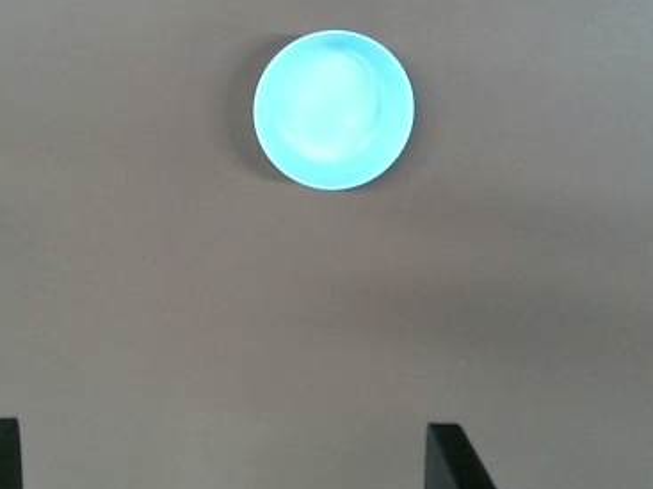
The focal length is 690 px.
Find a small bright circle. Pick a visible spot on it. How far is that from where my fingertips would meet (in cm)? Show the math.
Where the fingertips would meet: at (229, 438), depth ≈ 16.4 cm
Small bright circle: at (335, 91), depth ≈ 55.0 cm
Ahead = object depth − fingertip depth = 55.0 − 16.4 = 38.6 cm
Right of the fingertips ≈ 5.9 cm
Down from the fingertips ≈ -13.6 cm
Total distance = √(ahead² + right² + down²) = √(38.6² + 5.9² + (-13.6)²) = 41.3 cm
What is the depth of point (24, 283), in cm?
58.8
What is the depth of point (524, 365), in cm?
61.1
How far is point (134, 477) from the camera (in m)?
0.64
